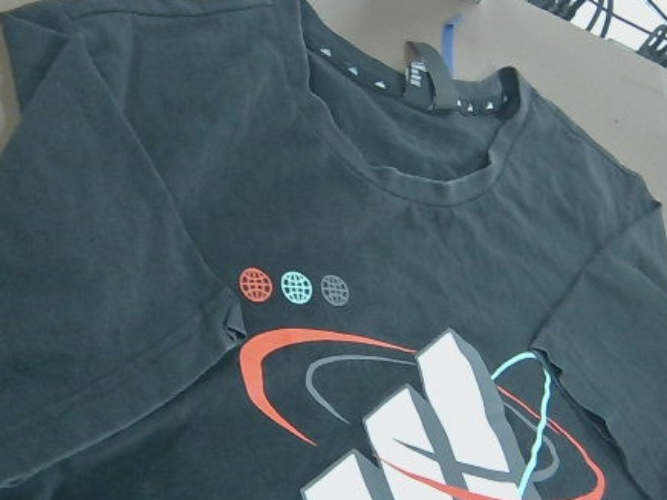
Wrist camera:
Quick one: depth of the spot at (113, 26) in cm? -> 34.7
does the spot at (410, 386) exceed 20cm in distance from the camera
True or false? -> true
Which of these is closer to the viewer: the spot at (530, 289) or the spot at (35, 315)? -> spot at (35, 315)
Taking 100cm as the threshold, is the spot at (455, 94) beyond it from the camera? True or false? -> false
